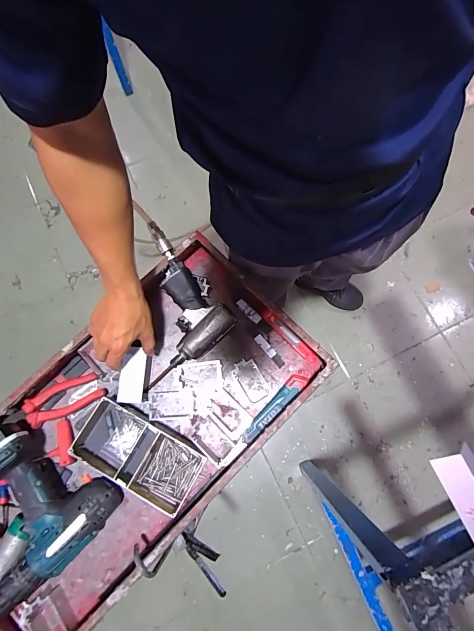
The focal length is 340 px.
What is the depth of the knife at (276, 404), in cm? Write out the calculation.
Edge pixels: (304, 375), (243, 440)
Real size across the view: about 15.6 cm
Size in pixels = sqrt((304 - 243)^2 + (440 - 375)^2) = 89 px
Depth = focal length * real size / size in pixels = 340 * 15.6 / 89 = 59.6 cm
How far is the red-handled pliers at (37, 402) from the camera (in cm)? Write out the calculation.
Edge pixels: (4, 424), (98, 377)
Real size across the view: about 18.6 cm
Size in pixels = sqrt((98 - 4)^2 + (424 - 377)^2) = 105 px
Depth = focal length * real size / size in pixels = 340 * 18.6 / 105 = 60.2 cm
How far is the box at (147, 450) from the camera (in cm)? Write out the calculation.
Edge pixels: (86, 421), (191, 488)
Real size across the view: about 20.9 cm
Size in pixels = sqrt((191 - 86)^2 + (488 - 421)^2) = 125 px
Depth = focal length * real size / size in pixels = 340 * 20.9 / 125 = 56.8 cm
